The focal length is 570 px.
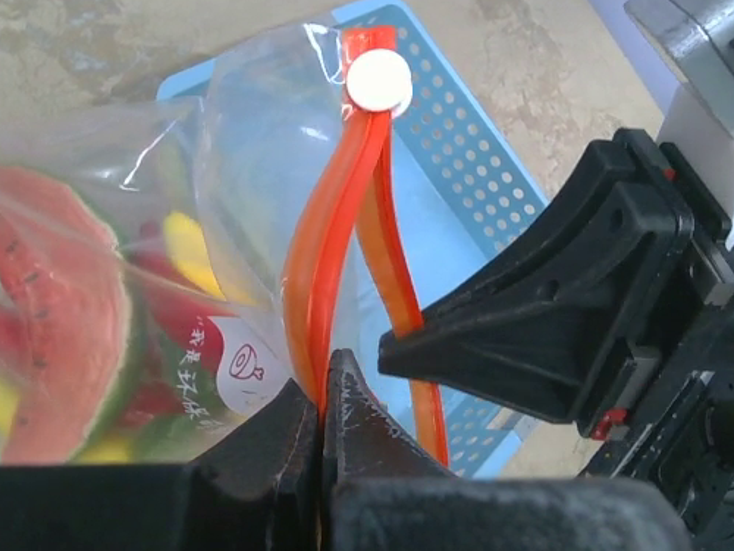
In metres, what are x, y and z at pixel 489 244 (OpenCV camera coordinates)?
(0.100, -0.025, 0.469)

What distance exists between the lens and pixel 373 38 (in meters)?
0.13

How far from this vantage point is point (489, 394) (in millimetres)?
232

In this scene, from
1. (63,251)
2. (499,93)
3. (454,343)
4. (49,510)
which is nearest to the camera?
(49,510)

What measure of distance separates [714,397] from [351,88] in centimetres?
56.3

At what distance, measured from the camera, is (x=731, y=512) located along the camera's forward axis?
20.77 inches

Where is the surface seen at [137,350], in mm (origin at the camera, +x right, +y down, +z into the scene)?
(-100, 33, 248)

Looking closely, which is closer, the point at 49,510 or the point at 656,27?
the point at 49,510

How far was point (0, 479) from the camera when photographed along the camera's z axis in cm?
3.2

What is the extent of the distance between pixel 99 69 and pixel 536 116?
0.41 metres

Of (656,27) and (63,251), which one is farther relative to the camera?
(63,251)

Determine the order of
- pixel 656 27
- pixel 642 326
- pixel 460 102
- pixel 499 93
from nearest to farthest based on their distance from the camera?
1. pixel 656 27
2. pixel 642 326
3. pixel 460 102
4. pixel 499 93

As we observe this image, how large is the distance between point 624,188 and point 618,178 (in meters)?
0.02

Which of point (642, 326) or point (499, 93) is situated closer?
point (642, 326)

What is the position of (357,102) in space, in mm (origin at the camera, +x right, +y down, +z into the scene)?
(-2, -39, 127)

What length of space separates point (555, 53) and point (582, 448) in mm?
413

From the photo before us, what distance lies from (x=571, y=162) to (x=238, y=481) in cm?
57.6

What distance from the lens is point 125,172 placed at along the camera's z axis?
32.4 cm

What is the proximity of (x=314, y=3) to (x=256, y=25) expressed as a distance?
66mm

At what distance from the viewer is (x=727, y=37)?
14.3 cm

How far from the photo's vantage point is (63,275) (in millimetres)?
252

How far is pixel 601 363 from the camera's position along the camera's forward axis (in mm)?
203

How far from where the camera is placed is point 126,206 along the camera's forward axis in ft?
1.03
